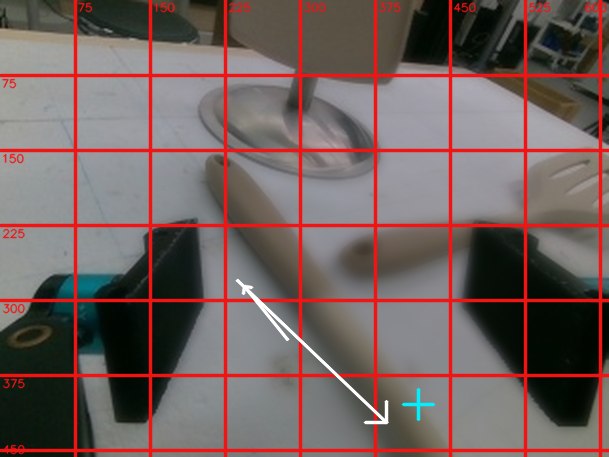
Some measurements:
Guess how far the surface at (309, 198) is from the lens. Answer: 26.2 cm.
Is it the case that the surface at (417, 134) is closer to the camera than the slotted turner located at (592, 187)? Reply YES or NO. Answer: NO.
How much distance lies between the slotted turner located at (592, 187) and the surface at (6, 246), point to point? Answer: 39.7 cm.
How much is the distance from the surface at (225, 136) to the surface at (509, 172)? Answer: 27.1 cm.
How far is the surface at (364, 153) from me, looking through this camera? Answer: 32.4 cm.
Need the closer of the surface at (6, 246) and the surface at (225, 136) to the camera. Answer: The surface at (6, 246).
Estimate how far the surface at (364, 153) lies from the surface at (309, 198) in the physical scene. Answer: 8.6 cm.
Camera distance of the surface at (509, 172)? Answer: 39.3 cm.
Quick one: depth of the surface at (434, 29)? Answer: 237.7 cm.
